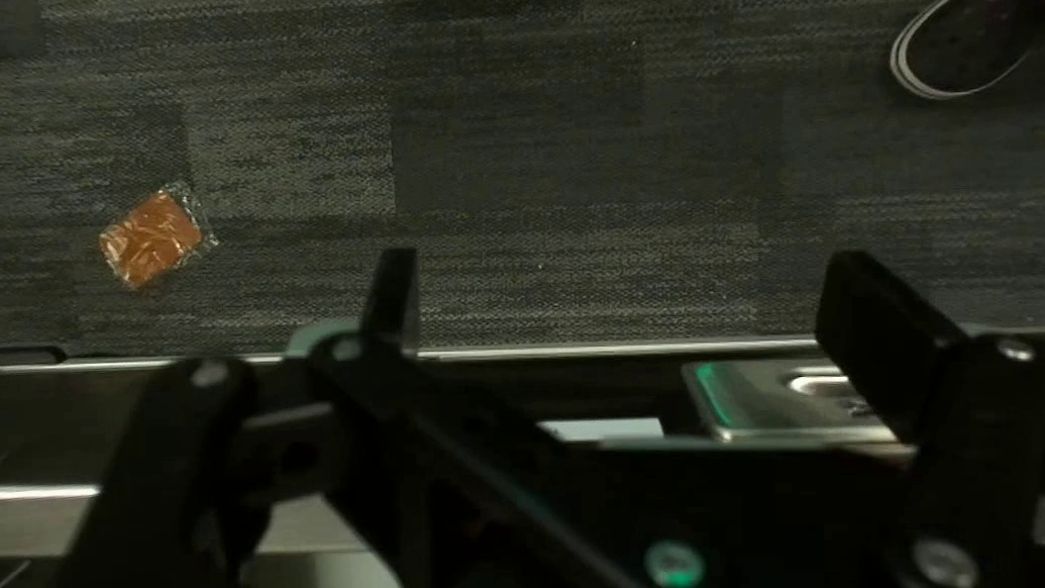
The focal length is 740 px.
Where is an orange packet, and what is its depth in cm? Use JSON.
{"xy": [151, 238], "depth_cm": 115.7}
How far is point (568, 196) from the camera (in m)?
1.073
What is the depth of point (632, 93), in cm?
104.1
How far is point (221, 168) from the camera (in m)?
1.128
